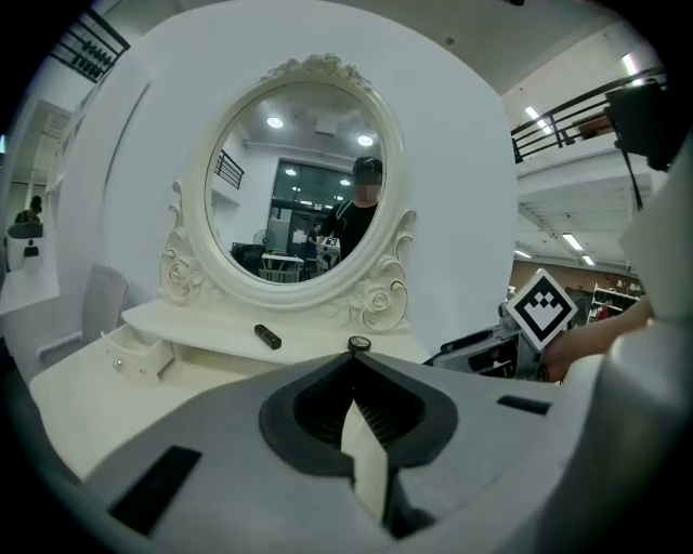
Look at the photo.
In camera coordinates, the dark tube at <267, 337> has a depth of 28.8 centimetres.
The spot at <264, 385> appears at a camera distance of 6.2 centimetres.
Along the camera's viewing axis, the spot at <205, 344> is 23.3 centimetres out.
